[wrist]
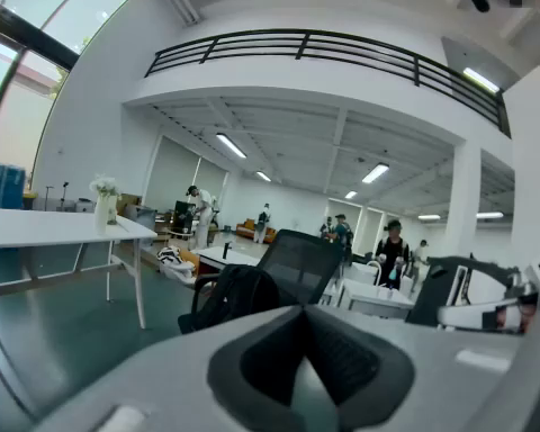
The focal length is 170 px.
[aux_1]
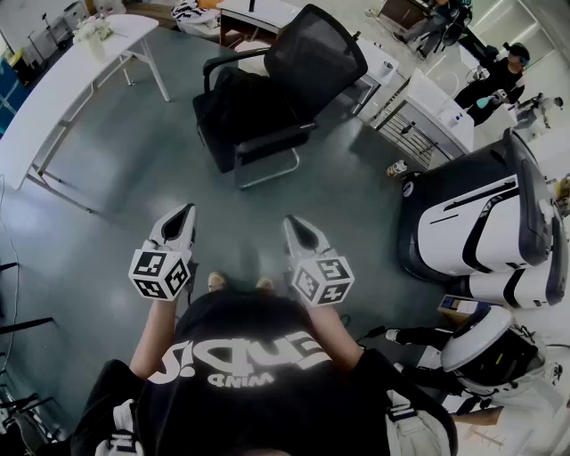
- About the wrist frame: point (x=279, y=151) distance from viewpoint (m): 4.2
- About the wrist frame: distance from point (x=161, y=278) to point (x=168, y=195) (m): 3.3
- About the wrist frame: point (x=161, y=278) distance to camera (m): 1.9
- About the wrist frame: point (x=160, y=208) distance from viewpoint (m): 4.4
